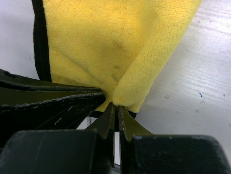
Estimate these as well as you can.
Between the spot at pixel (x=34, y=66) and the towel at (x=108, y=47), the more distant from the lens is the spot at pixel (x=34, y=66).
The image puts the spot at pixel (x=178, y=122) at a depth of 149 millimeters.
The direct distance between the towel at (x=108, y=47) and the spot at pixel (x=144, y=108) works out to 74 millimeters.
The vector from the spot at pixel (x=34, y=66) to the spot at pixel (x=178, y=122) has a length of 182 millimeters.
